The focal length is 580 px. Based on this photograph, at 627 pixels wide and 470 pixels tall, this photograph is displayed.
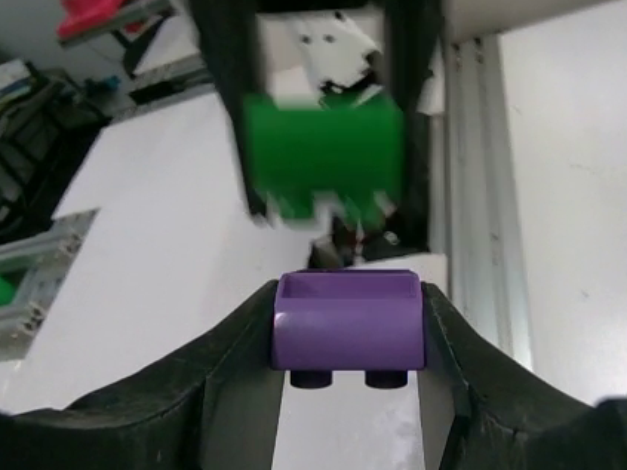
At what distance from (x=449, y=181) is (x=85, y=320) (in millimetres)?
451

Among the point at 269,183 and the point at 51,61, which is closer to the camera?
the point at 269,183

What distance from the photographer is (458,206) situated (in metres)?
0.568

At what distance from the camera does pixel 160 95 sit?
1095 mm

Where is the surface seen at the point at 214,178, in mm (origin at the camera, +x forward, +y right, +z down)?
(787, -130, -75)

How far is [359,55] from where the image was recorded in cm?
49.4

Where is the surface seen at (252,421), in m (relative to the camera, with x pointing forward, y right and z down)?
(0.105, -0.011, 0.033)

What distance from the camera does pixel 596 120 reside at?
21.72 inches

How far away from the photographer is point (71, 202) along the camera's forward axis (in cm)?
91.7

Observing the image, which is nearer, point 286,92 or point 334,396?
point 334,396

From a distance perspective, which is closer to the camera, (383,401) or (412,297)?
(412,297)

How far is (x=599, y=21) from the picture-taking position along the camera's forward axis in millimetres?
647

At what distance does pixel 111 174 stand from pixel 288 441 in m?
0.583

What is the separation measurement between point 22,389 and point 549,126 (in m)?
0.637

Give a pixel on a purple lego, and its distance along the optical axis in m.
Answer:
(347,318), 0.120 m

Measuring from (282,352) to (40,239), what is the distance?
0.809 m

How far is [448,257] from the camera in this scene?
0.531 meters

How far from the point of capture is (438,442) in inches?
3.68
